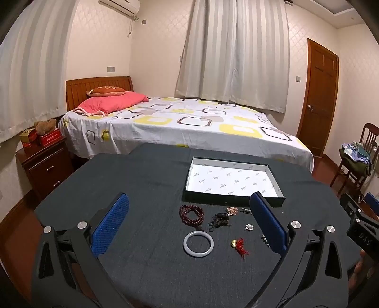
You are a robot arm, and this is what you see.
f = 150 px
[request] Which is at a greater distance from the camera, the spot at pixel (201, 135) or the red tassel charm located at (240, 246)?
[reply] spot at pixel (201, 135)
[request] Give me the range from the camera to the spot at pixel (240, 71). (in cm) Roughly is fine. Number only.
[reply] 171
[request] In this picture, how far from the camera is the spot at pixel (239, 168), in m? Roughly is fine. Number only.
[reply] 0.58
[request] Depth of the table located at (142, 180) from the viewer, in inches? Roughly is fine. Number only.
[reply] 19
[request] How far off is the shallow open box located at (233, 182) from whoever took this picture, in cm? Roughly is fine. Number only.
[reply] 50
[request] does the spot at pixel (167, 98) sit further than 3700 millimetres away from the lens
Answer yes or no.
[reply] no
